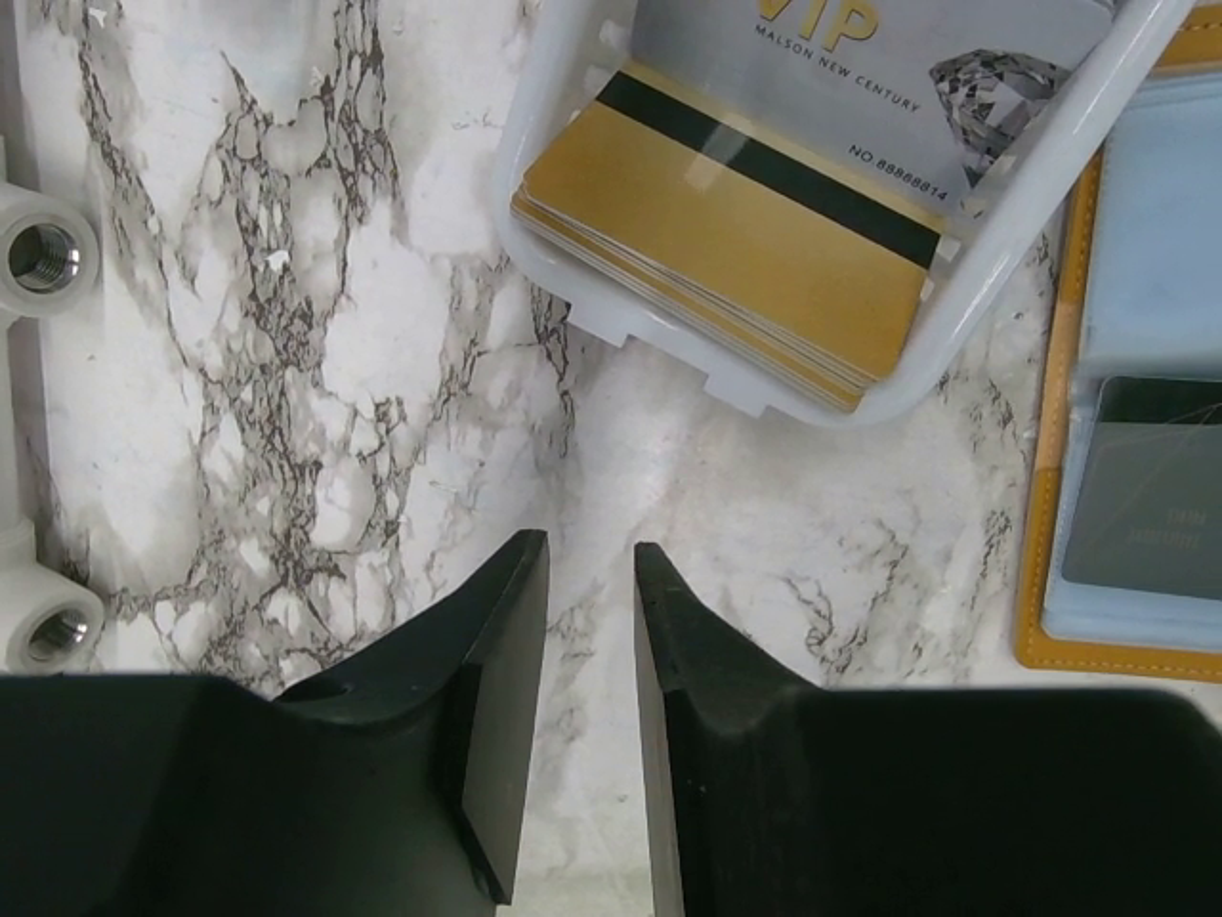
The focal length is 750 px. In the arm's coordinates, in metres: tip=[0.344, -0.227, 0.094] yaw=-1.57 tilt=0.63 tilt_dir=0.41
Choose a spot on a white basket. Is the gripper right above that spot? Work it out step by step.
White basket: at (575, 52)
Spot straight below the gripper: (670, 455)
Error right in the image ≈ -0.012 m
Error up in the image ≈ 0.099 m
Image right, in the arm's axes = (cos(yaw), sin(yaw)) = (cos(-1.57), sin(-1.57)) = (0.001, -1.000)
Image up, in the arm's axes = (-sin(yaw), cos(yaw)) = (1.000, 0.001)
Move = error right × image right + error up × image up = -0.012 × (0.001, -1.000) + 0.099 × (1.000, 0.001) = (0.099, 0.012) m
Target = tip + move = (0.344, -0.227) + (0.099, 0.012) = (0.443, -0.215) m
Distance to move = √(0.099² + 0.012²) = 0.100 m
Lined up (within 0.02 m)? 0.100 ≥ 0.02, so no
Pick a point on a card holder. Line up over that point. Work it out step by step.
Card holder: at (1152, 218)
Spot straight below the gripper: (670, 455)
Error right in the image ≈ 0.107 m
Error up in the image ≈ 0.065 m
Image right, in the arm's axes = (cos(yaw), sin(yaw)) = (cos(-1.57), sin(-1.57)) = (0.001, -1.000)
Image up, in the arm's axes = (-sin(yaw), cos(yaw)) = (1.000, 0.001)
Move = error right × image right + error up × image up = 0.107 × (0.001, -1.000) + 0.065 × (1.000, 0.001) = (0.065, -0.107) m
Target = tip + move = (0.344, -0.227) + (0.065, -0.107) = (0.409, -0.334) m
Distance to move = √(0.065² + (-0.107)²) = 0.125 m
Lined up already (within 0.02 m)? 0.125 ≥ 0.02, so no
